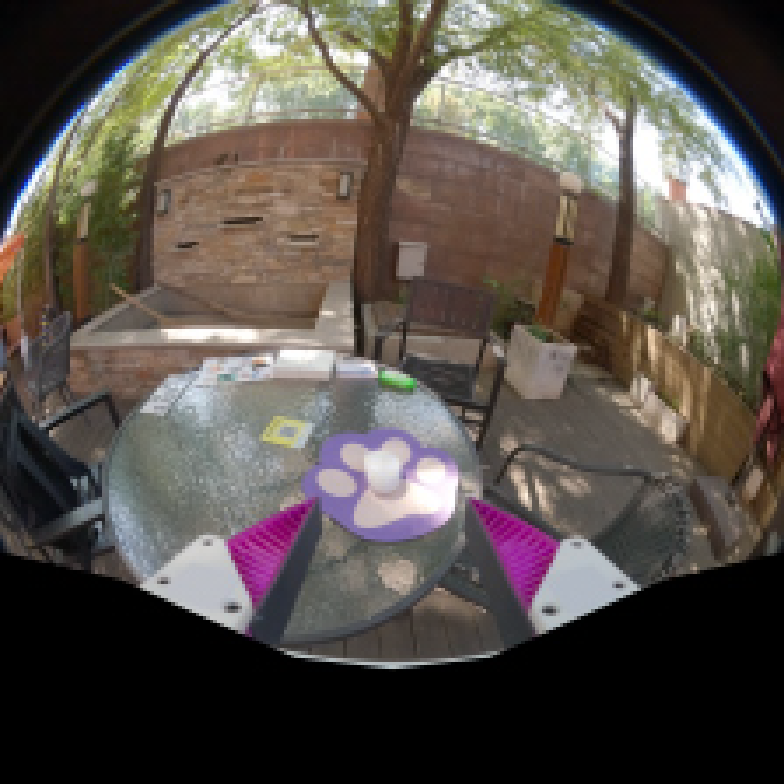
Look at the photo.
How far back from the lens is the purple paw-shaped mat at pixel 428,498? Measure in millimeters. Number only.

476

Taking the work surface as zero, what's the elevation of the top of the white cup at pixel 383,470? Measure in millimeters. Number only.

41

